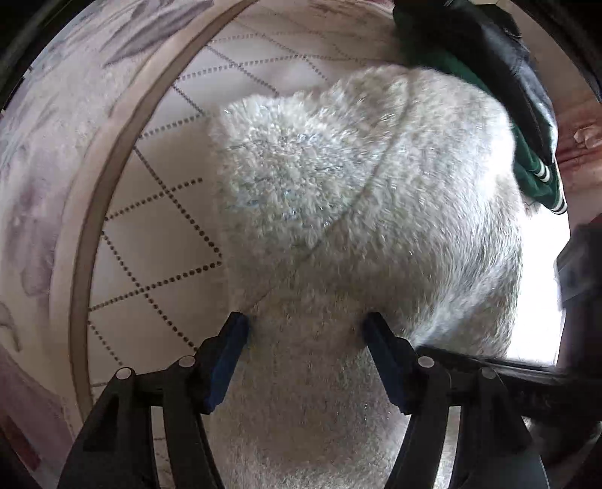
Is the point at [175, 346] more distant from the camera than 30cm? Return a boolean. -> false
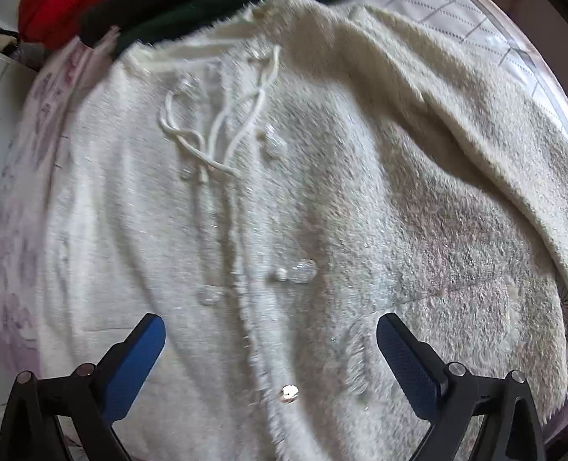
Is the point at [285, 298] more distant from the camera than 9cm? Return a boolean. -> true
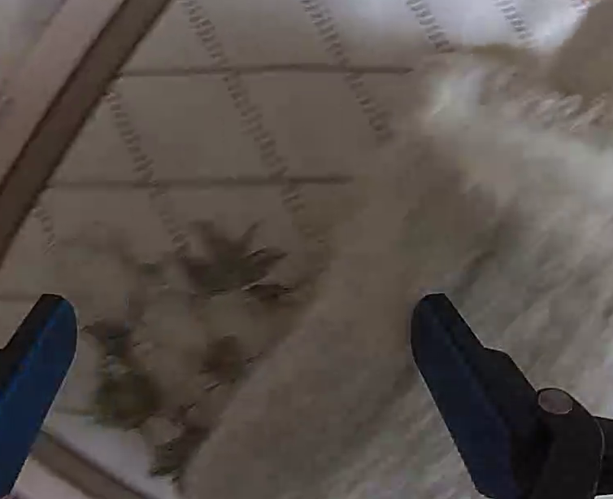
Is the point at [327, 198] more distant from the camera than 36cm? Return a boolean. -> false
